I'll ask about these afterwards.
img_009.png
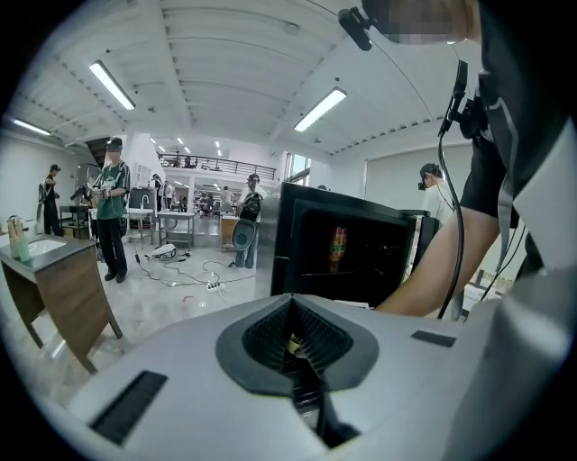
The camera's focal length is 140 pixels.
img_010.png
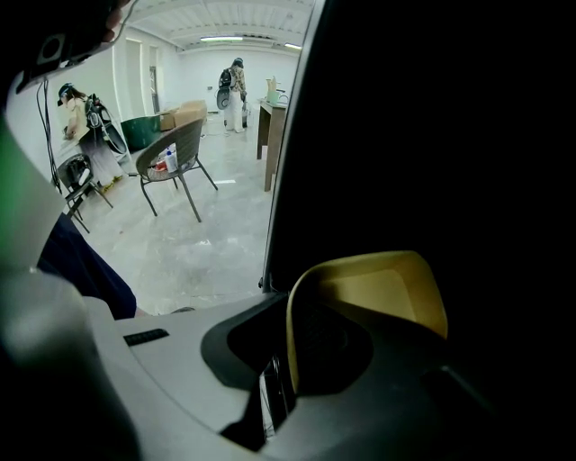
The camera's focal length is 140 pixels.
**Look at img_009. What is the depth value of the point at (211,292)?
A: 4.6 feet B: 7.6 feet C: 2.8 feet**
A

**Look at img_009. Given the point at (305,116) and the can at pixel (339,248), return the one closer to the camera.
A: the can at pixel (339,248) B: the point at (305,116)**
A

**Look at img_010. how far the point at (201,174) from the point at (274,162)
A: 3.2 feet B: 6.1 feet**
A

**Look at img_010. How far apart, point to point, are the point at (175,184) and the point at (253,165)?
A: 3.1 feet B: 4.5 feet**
A

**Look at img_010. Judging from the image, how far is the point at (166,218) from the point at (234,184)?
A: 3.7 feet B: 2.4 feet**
B

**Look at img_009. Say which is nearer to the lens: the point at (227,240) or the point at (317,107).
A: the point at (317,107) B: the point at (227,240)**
A

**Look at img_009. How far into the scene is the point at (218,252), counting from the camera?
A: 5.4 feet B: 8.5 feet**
B

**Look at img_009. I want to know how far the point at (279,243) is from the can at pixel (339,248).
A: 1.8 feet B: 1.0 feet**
B

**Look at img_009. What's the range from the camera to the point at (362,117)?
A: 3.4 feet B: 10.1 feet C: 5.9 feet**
C

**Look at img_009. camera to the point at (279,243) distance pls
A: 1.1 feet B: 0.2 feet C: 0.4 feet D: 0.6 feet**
D

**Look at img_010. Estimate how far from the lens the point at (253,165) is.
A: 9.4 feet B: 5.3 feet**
B

